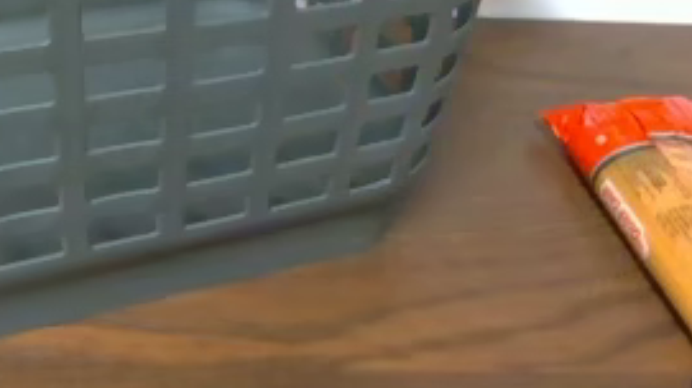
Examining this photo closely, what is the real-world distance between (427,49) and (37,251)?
0.533 ft

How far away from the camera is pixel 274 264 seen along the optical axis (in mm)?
367

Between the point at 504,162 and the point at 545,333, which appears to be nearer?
the point at 545,333

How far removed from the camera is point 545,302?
1.244 ft

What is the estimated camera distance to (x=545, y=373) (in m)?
0.34

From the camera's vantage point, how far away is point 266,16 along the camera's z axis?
269mm

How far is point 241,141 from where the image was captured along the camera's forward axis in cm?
29.8

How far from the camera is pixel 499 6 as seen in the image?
0.64 meters

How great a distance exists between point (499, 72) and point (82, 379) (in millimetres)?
357

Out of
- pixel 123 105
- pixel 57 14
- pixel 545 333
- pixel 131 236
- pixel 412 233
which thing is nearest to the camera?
pixel 57 14

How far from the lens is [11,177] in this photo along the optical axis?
0.861 ft

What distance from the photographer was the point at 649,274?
1.324 ft

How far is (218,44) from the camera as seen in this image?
266mm

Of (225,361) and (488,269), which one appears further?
(488,269)

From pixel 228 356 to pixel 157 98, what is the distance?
0.11 metres

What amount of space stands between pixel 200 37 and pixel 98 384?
5.48 inches

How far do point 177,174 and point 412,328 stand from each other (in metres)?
0.12

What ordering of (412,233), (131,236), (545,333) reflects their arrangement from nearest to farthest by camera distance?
(131,236) < (545,333) < (412,233)

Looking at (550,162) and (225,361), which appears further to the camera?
(550,162)

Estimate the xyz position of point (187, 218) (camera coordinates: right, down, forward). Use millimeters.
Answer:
(-62, 9, 319)

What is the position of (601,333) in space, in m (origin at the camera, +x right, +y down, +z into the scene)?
(0.105, 0.057, 0.369)

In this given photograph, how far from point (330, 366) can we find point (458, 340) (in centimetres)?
5.6

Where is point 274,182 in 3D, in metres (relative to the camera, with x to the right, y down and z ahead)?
(-0.028, -0.005, 0.321)
